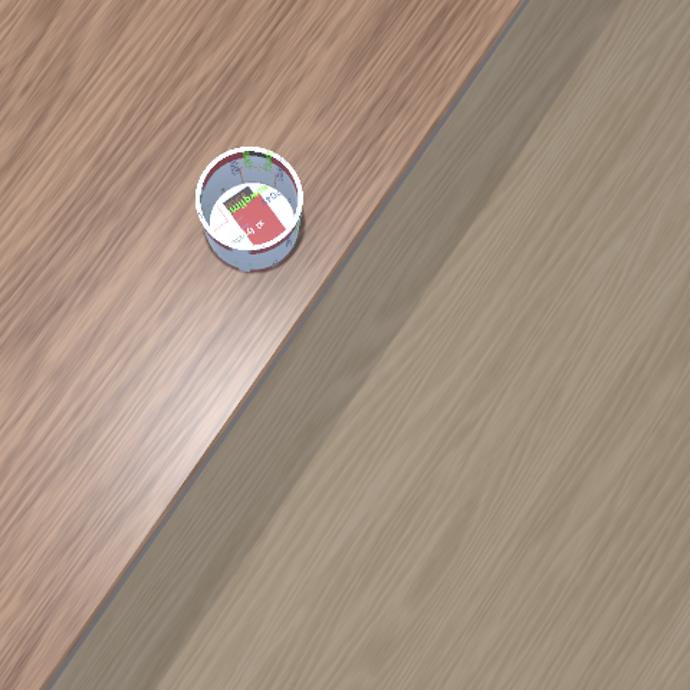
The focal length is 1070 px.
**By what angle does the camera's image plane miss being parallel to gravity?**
80°.

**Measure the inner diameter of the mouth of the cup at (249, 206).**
47 millimeters.

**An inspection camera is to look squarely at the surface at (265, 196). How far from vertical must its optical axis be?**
0°.

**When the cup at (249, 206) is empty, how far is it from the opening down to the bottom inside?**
44 millimeters.

